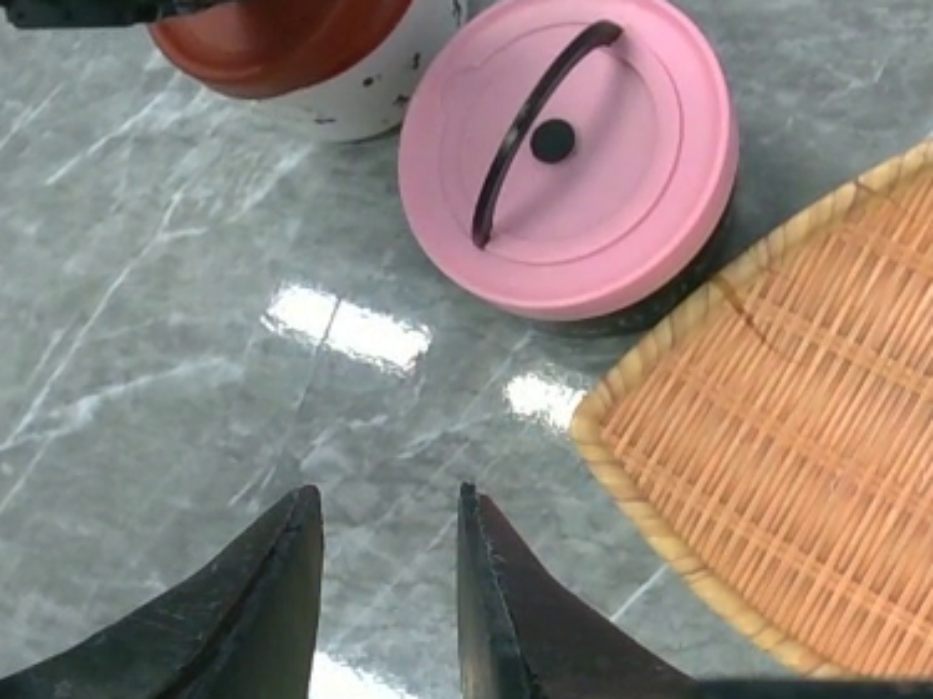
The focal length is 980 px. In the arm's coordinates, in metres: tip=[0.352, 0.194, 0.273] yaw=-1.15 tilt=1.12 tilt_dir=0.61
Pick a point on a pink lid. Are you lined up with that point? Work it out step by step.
Pink lid: at (613, 195)
Spot straight below the gripper: (646, 564)
Error right in the image: about 0.007 m, ignoring height (the point only appears left of the landing spot because of the viewpoint)
Error up in the image: about 0.123 m
Image right, in the arm's axes = (cos(yaw), sin(yaw)) = (cos(-1.15), sin(-1.15)) = (0.408, -0.913)
Image up, in the arm's axes = (-sin(yaw), cos(yaw)) = (0.913, 0.408)
Move = error right * image right + error up * image up = 0.007 * (0.408, -0.913) + 0.123 * (0.913, 0.408) = (0.115, 0.044) m
New position = tip + move = (0.352, 0.194) + (0.115, 0.044) = (0.467, 0.238) m
Distance to move = sqrt(0.115^2 + 0.044^2) = 0.123 m
Lined up (within 0.02 m)? 0.123 >= 0.02, so no
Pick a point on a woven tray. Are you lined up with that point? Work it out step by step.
Woven tray: at (906, 439)
Spot straight below the gripper: (646, 564)
Error right in the image: about 0.097 m
Error up in the image: about 0.044 m
Image right, in the arm's axes = (cos(yaw), sin(yaw)) = (cos(-1.15), sin(-1.15)) = (0.408, -0.913)
Image up, in the arm's axes = (-sin(yaw), cos(yaw)) = (0.913, 0.408)
Move = error right * image right + error up * image up = 0.097 * (0.408, -0.913) + 0.044 * (0.913, 0.408) = (0.080, -0.071) m
New position = tip + move = (0.352, 0.194) + (0.080, -0.071) = (0.432, 0.123) m
Distance to move = sqrt(0.080^2 + (-0.071)^2) = 0.107 m
Lined up (within 0.02 m)? 0.107 >= 0.02, so no
